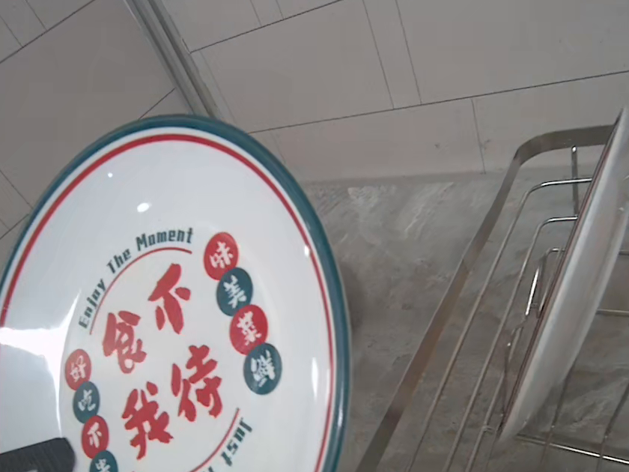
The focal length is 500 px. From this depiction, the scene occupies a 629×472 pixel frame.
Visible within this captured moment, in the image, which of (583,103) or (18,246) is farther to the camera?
(583,103)

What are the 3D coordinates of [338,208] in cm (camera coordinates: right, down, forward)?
(2.9, -2.7, 67.2)

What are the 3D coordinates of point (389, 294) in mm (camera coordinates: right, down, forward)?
(74, 59, 502)

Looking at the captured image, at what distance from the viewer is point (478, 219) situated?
534 millimetres

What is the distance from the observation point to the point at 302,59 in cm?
68.1

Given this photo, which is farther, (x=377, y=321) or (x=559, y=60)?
(x=559, y=60)

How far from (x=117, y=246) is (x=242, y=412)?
10.0cm

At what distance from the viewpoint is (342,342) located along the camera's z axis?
0.509 ft

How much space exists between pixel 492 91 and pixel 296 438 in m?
0.499

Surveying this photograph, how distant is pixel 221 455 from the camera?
7.18 inches

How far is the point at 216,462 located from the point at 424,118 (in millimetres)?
525

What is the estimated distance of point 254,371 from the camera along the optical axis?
0.182 meters

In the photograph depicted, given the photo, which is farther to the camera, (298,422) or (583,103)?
(583,103)

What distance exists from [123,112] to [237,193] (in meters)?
0.598

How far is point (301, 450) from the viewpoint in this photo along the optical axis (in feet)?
0.514

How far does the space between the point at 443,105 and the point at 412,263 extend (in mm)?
191

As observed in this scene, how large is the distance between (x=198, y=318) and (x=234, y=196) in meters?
0.048

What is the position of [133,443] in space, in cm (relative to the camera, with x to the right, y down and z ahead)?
(-7.8, 8.4, 20.6)

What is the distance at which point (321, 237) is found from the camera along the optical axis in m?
0.167

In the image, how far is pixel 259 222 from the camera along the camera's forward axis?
18.8cm

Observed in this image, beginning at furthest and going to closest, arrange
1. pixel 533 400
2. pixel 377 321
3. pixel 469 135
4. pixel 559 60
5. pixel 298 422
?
1. pixel 469 135
2. pixel 559 60
3. pixel 377 321
4. pixel 533 400
5. pixel 298 422

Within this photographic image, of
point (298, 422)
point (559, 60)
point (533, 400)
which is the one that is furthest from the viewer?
point (559, 60)

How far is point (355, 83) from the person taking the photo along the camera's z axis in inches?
26.06
